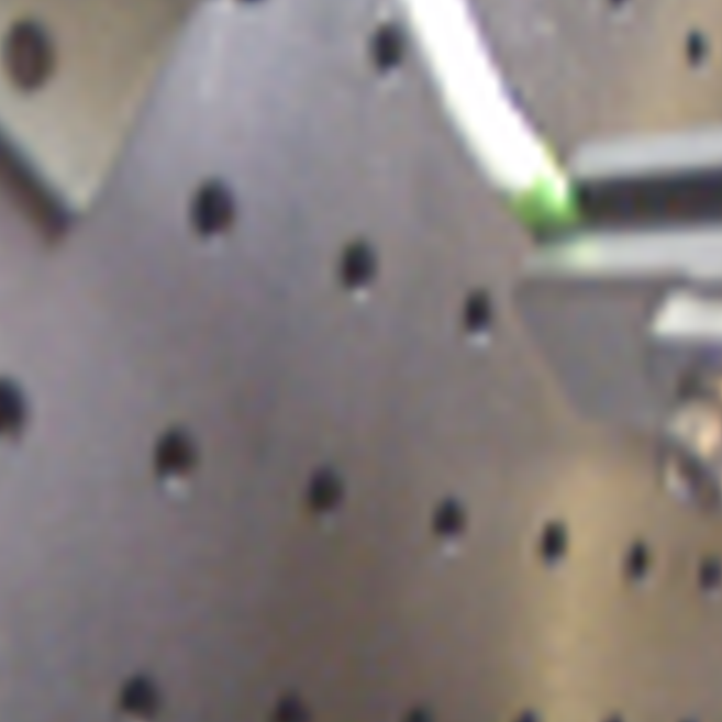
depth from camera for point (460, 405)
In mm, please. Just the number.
184

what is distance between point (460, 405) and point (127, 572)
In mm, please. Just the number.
60

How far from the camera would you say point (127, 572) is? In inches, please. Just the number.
6

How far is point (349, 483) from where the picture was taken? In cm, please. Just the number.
17

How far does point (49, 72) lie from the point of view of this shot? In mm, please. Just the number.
135

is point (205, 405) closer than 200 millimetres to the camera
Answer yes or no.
yes

